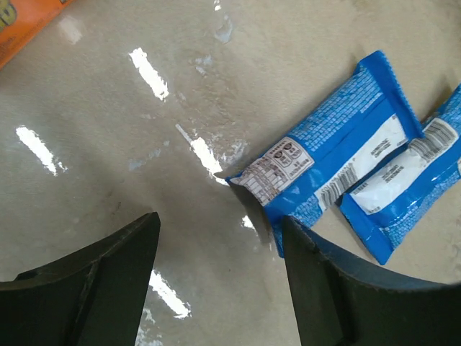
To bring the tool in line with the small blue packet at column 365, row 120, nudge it right.
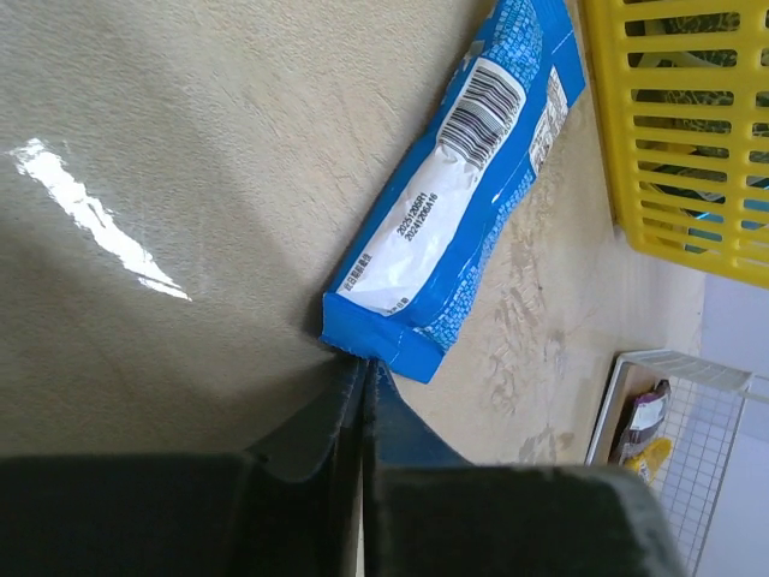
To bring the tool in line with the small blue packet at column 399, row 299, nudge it right.
